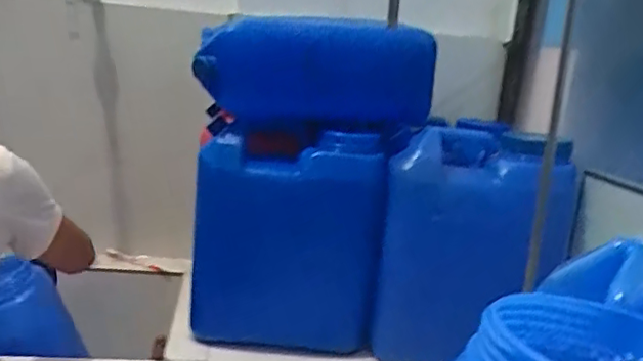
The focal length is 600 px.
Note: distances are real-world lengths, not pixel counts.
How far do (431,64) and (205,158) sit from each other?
42.6 centimetres

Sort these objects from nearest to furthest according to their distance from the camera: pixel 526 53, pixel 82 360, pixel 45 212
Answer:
pixel 45 212 < pixel 82 360 < pixel 526 53

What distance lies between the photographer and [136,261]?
57.81 inches

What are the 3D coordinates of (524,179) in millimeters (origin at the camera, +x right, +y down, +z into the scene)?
(359, -2, 1070)

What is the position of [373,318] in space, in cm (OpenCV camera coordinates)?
(10.5, 28.0, 121.9)

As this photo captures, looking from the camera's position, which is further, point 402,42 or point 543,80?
point 543,80

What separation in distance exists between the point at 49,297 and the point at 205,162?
406 millimetres

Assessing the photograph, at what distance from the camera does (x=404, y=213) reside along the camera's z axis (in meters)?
1.08

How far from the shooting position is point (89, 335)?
1450 millimetres

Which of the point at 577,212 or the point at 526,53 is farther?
the point at 526,53

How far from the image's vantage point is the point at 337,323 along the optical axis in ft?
4.11

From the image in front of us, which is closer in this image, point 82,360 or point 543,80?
point 82,360

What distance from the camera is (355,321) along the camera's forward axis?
49.07 inches

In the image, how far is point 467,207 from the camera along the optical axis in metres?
1.09

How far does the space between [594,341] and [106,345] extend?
1370mm

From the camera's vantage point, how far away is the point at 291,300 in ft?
4.06

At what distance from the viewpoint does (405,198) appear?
41.73 inches

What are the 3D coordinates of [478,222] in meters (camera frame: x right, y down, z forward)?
(0.290, 0.078, 1.115)

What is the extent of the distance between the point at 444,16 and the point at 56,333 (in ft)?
3.10

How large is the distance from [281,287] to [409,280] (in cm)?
25.9

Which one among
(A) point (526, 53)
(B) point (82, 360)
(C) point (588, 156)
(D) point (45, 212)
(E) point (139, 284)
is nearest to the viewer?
(D) point (45, 212)

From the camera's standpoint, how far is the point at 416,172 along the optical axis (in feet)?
3.40

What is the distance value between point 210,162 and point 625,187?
27.92 inches
